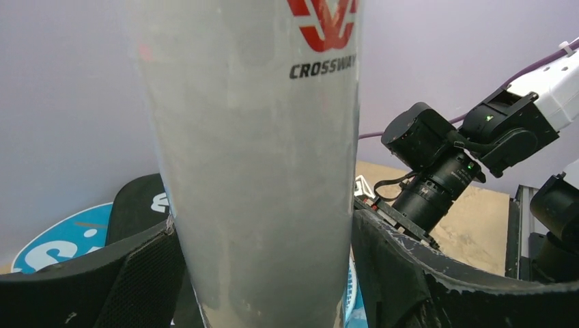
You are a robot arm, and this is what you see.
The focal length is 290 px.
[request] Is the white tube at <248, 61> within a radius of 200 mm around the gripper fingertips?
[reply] yes
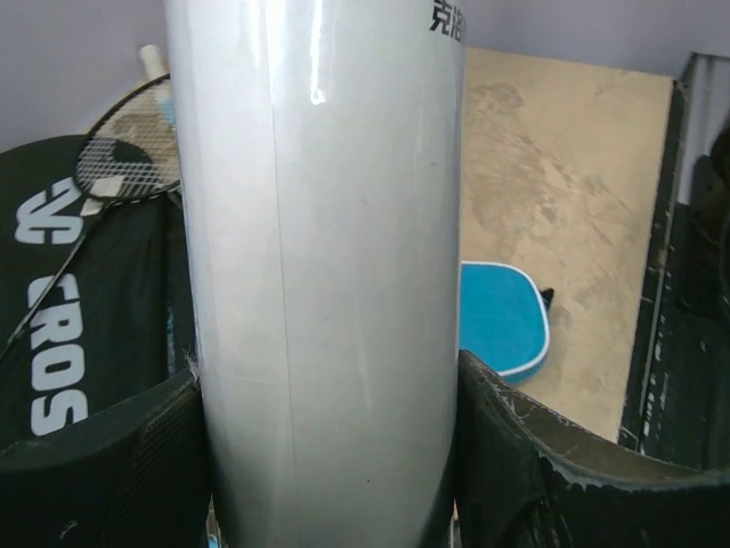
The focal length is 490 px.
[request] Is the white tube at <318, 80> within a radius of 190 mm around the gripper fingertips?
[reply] yes
